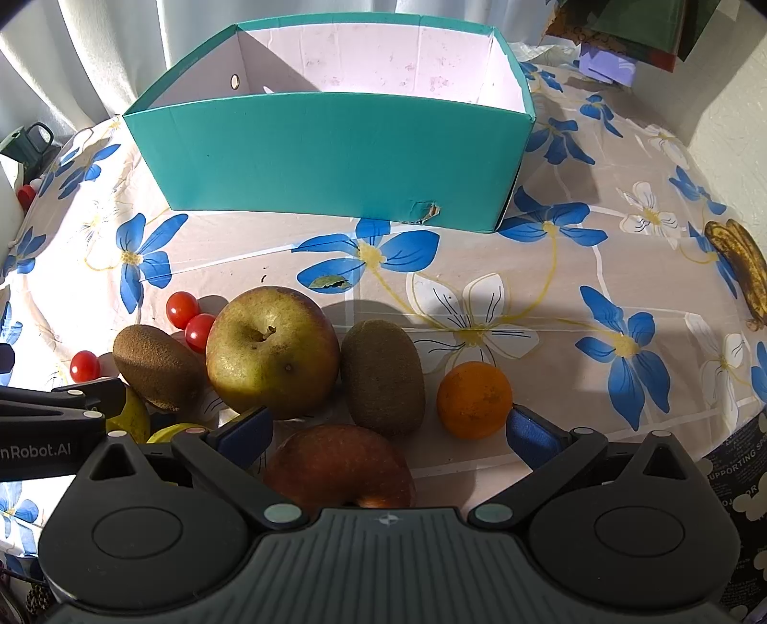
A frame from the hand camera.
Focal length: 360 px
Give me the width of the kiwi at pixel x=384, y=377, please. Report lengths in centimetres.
4.3 centimetres
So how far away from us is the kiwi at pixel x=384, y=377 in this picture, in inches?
7.1 inches
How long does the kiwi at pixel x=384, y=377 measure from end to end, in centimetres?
6.5 centimetres
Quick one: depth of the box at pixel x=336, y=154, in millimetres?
211 millimetres
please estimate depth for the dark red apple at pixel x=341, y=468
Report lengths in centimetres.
14.1 centimetres
